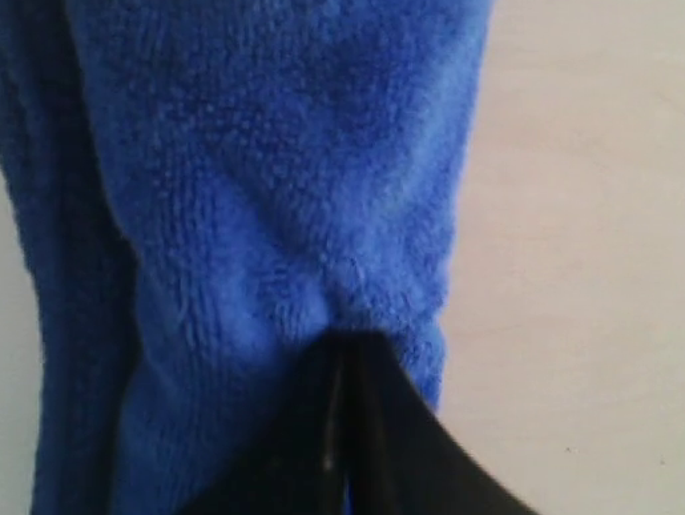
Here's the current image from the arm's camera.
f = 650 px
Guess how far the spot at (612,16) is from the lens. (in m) 0.134
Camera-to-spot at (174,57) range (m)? 0.096
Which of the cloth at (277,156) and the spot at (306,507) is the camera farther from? cloth at (277,156)
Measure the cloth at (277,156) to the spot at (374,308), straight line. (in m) 0.030
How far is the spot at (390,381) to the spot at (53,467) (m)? 0.071
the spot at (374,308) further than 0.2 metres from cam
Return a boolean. false
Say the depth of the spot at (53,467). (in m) 0.129
